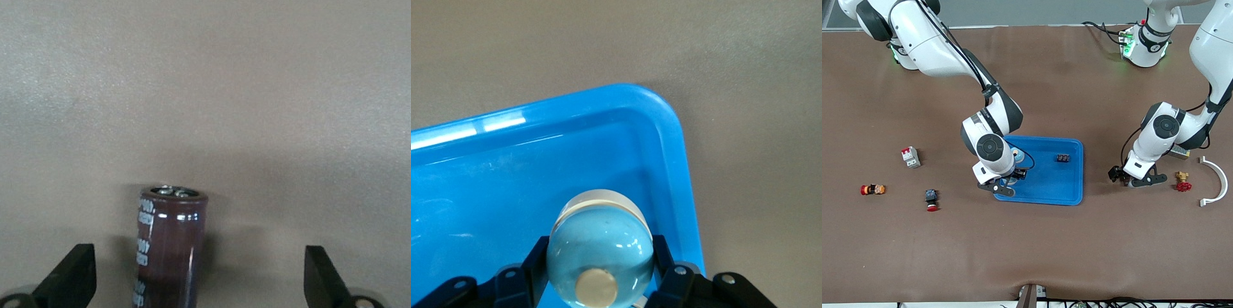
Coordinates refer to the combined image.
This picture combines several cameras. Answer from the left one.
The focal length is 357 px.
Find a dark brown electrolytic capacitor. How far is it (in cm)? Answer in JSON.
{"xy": [170, 264], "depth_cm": 14.1}
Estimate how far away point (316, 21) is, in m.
0.172
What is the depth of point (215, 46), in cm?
17.0
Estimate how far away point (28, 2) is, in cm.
16.4
